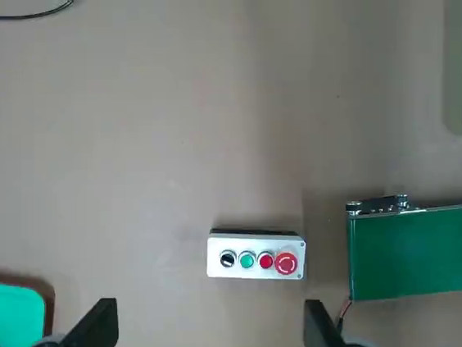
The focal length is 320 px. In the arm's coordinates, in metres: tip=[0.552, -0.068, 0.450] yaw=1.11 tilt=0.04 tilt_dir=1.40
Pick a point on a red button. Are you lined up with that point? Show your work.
Red button: pixel (286, 264)
Where the gripper would land: (221, 200)
Gap right in the image ≈ 0.109 m
Gap up in the image ≈ -0.099 m
Image right, in the arm's axes = (cos(yaw), sin(yaw)) = (cos(1.11), sin(1.11)) = (0.445, 0.896)
Image up, in the arm's axes = (-sin(yaw), cos(yaw)) = (-0.896, 0.445)
Move = gap right × image right + gap up × image up = 0.109 × (0.445, 0.896) + (-0.099) × (-0.896, 0.445) = (0.137, 0.054) m
New position = tip + move = (0.552, -0.068) + (0.137, 0.054) = (0.689, -0.014) m
Length of the move = √(0.137² + 0.054²) = 0.147 m
Lined up (within 0.02 m)? 0.147 ≥ 0.02, so no
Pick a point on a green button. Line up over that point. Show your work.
Green button: pixel (247, 260)
Where the gripper would land: (221, 200)
Gap right in the image ≈ 0.045 m
Gap up in the image ≈ -0.095 m
Image right, in the arm's axes = (cos(yaw), sin(yaw)) = (cos(1.11), sin(1.11)) = (0.445, 0.896)
Image up, in the arm's axes = (-sin(yaw), cos(yaw)) = (-0.896, 0.445)
Move = gap right × image right + gap up × image up = 0.045 × (0.445, 0.896) + (-0.095) × (-0.896, 0.445) = (0.105, -0.002) m
New position = tip + move = (0.552, -0.068) + (0.105, -0.002) = (0.657, -0.070) m
Length of the move = √(0.105² + (-0.002)²) = 0.105 m
Already lined up (within 0.02 m)? 0.105 ≥ 0.02, so no
